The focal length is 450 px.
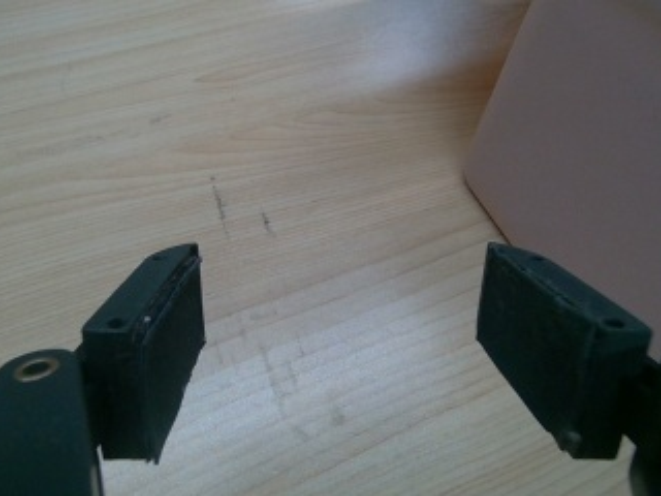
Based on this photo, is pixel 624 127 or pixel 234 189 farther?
pixel 234 189

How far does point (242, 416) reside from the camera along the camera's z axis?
0.183 meters

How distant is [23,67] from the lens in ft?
0.908

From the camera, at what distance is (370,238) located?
0.757ft

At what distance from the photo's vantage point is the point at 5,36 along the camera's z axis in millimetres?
291

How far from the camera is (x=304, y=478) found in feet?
0.571

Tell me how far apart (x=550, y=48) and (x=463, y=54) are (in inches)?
5.75

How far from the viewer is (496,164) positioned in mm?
223

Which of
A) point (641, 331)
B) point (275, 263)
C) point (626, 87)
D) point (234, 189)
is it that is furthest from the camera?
point (234, 189)

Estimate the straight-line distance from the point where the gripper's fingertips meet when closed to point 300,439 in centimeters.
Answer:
9.8

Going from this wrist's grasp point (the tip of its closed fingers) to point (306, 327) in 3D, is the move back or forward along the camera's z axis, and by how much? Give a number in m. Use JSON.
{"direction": "forward", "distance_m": 0.091}

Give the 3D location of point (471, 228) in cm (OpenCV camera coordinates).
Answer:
(7.2, -1.0, 23.8)

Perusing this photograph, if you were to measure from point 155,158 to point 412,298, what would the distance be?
0.159 metres

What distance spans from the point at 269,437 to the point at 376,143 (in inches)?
6.62

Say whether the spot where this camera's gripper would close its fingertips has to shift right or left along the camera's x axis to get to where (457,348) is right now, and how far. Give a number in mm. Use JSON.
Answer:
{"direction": "right", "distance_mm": 56}

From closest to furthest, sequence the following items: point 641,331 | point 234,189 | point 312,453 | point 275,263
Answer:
point 641,331 < point 312,453 < point 275,263 < point 234,189

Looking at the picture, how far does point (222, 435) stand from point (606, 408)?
146 millimetres

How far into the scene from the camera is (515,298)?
0.299ft

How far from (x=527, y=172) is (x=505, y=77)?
43 mm

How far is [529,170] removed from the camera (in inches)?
8.06

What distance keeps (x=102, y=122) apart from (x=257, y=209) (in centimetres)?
11.4

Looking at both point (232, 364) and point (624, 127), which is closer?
point (624, 127)

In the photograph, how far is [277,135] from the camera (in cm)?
26.1

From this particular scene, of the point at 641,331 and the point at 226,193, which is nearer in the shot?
the point at 641,331

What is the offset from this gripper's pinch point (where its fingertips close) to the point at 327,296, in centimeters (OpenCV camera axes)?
(-0.3, 1.5, 9.9)

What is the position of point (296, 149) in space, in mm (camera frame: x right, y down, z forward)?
(-20, -56, 257)

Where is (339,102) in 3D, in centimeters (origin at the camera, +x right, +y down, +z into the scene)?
(0.5, -9.0, 27.8)
